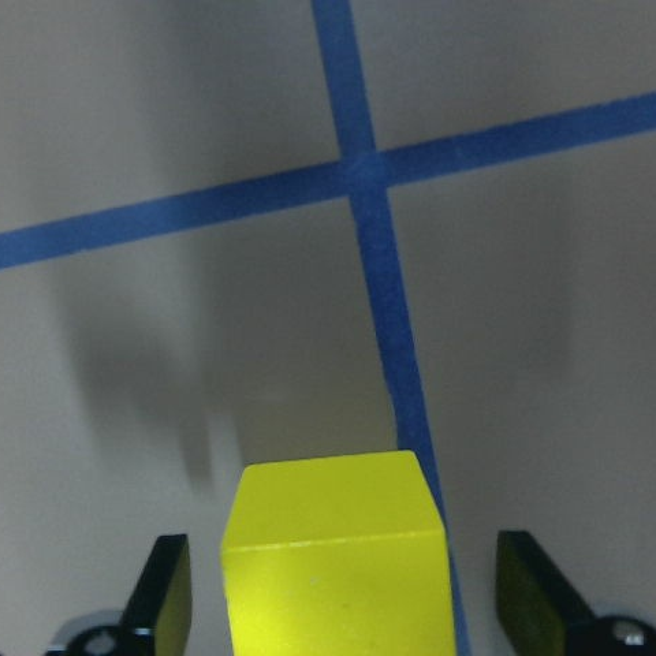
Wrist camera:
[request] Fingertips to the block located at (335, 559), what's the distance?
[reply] 25 mm
